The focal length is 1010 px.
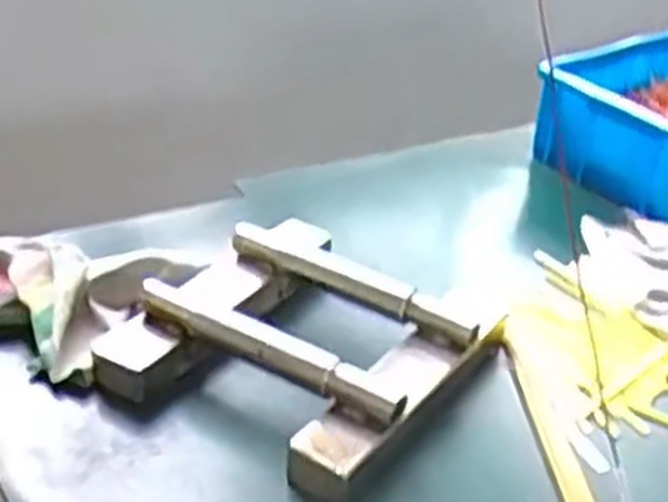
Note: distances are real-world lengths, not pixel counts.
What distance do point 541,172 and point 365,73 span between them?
0.71 meters

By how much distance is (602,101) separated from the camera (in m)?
0.84

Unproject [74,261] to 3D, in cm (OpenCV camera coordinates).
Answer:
(-15.8, 0.7, 62.5)

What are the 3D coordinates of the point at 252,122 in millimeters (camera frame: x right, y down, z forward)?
(-131, -207, 1649)

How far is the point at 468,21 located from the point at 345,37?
186mm

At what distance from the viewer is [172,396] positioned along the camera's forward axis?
0.60 m

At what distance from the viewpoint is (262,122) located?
1.67 metres

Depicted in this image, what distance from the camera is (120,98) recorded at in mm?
1569

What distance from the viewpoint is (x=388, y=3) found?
59.48 inches

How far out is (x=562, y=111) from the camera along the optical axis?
2.821ft

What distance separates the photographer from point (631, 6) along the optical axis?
6.078 ft

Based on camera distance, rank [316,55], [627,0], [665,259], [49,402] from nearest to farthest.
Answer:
1. [49,402]
2. [665,259]
3. [316,55]
4. [627,0]

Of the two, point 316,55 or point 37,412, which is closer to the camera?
point 37,412

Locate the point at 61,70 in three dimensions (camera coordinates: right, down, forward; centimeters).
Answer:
(-39.4, -26.1, 149.7)

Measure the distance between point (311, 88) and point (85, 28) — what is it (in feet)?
1.16

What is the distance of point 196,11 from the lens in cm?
147.4

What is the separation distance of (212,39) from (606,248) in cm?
90.6

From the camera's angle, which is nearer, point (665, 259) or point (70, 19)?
point (665, 259)

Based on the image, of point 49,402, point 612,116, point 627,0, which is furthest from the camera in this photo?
point 627,0

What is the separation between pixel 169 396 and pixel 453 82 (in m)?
1.12

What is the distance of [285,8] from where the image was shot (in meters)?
1.49

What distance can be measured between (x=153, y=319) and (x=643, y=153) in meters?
0.44

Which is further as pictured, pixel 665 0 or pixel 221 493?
pixel 665 0
